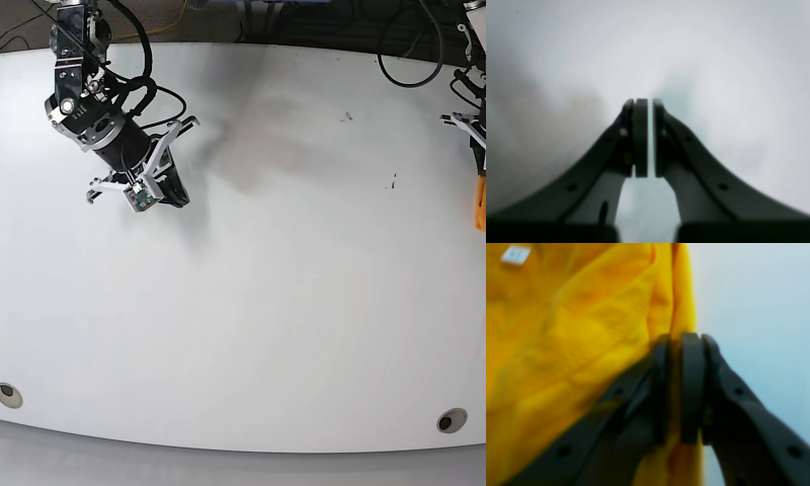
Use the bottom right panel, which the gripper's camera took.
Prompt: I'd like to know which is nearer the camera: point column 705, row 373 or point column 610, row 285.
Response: point column 705, row 373

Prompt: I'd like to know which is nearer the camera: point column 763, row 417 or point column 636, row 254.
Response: point column 763, row 417

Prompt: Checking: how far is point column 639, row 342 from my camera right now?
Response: 12.6 centimeters

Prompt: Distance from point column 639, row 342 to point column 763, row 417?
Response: 7.3 centimeters

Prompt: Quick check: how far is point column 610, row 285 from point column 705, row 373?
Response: 6.7 centimeters

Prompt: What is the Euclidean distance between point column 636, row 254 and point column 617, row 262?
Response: 1.0 centimeters

